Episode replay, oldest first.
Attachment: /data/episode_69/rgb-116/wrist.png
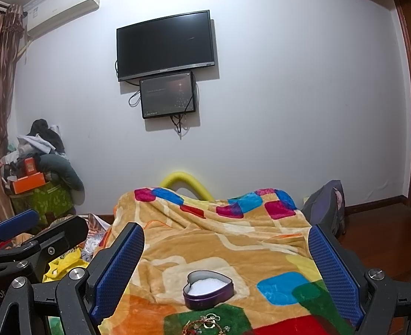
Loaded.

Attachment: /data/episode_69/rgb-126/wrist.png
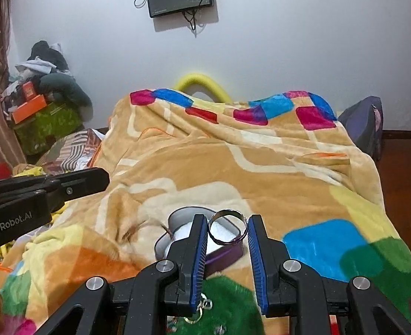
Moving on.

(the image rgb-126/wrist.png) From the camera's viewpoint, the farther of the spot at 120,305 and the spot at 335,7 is the spot at 335,7.
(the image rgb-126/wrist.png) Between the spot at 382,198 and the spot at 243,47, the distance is 1.18 metres.
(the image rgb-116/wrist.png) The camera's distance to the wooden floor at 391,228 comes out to 1.33 metres.
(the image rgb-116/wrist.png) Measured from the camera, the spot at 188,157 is 1.69 metres away.
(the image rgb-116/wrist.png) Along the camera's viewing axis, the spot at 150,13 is 1.47 metres out.
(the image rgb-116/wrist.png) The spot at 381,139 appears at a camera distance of 1.52 metres.
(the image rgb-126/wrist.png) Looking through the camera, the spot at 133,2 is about 1.17 metres away.
